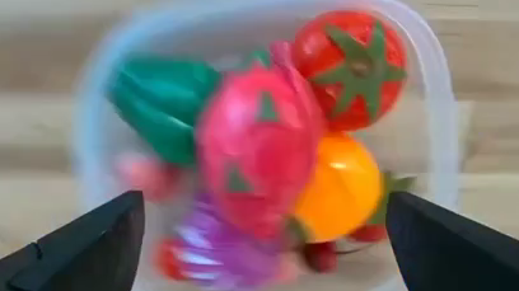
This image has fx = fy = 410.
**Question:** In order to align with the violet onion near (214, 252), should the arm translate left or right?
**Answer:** Left.

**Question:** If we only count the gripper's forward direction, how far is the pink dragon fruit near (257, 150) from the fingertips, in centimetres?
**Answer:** 4.7 cm.

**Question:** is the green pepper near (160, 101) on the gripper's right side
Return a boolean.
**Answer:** False

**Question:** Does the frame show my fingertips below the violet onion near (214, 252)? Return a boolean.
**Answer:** False.

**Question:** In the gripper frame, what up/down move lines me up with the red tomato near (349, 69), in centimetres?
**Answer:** 2.5 cm up.

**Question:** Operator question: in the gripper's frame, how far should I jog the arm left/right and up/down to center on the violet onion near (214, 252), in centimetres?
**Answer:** 2.1 cm left and 6.0 cm down.

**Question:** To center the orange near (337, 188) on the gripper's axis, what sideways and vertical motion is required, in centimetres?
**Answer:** 3.5 cm right and 2.8 cm down.

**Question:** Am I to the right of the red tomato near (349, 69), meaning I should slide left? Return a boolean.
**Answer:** False

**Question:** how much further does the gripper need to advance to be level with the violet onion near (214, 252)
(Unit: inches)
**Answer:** 2.7 in.

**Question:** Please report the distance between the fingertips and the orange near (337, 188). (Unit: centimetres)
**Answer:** 8.3 cm.

